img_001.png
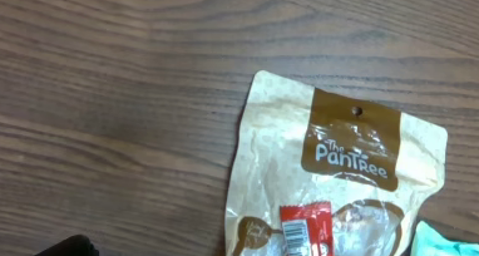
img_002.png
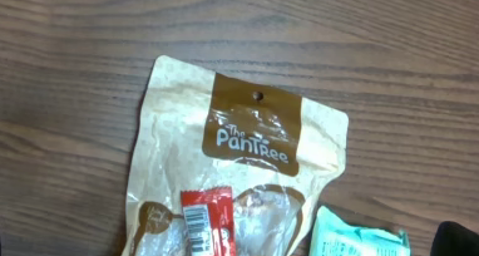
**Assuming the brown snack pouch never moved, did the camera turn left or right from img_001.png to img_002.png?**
right

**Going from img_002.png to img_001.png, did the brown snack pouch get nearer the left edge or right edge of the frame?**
right edge

